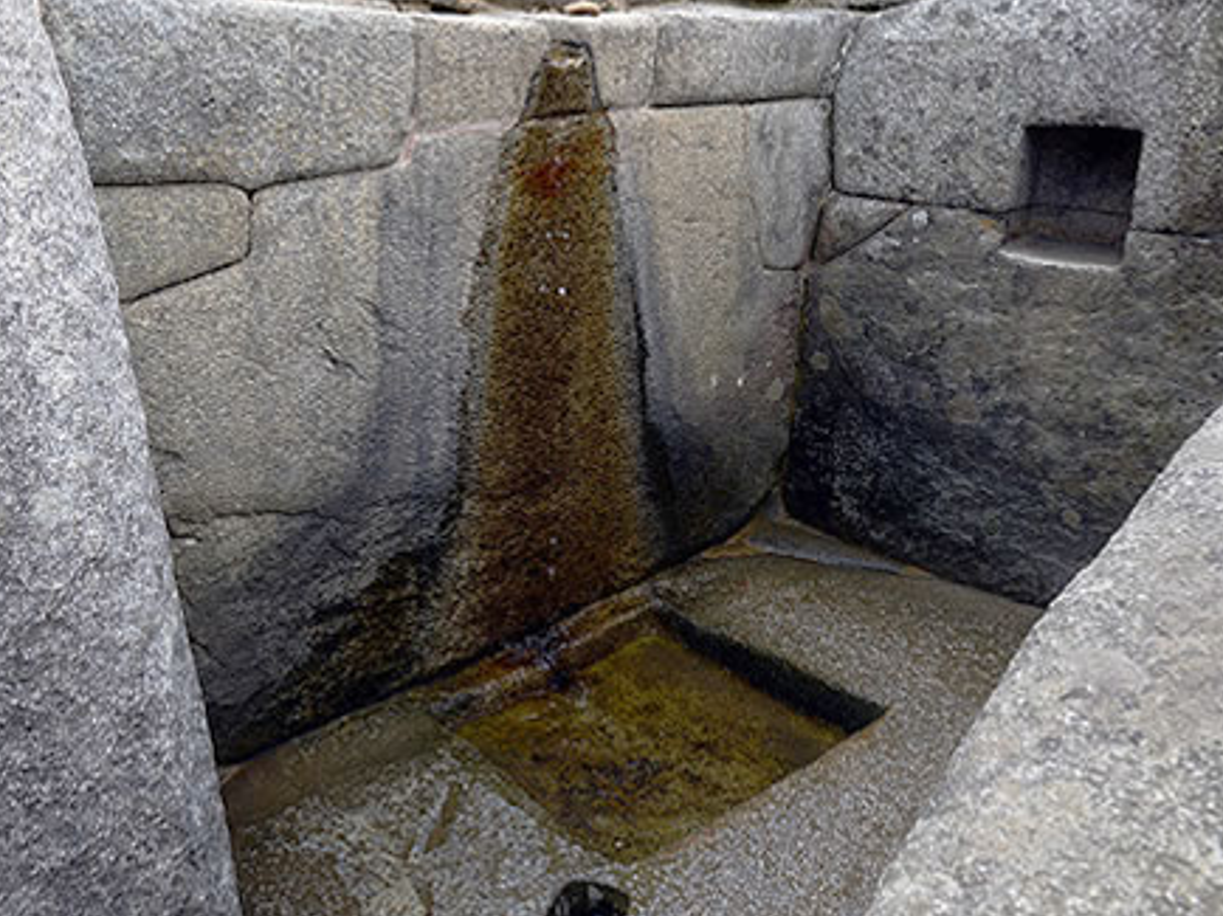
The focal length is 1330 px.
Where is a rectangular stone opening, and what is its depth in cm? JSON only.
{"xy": [1077, 193], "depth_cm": 263.6}
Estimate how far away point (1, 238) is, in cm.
128.8
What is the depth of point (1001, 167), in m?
2.565
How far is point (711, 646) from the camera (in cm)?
255.8
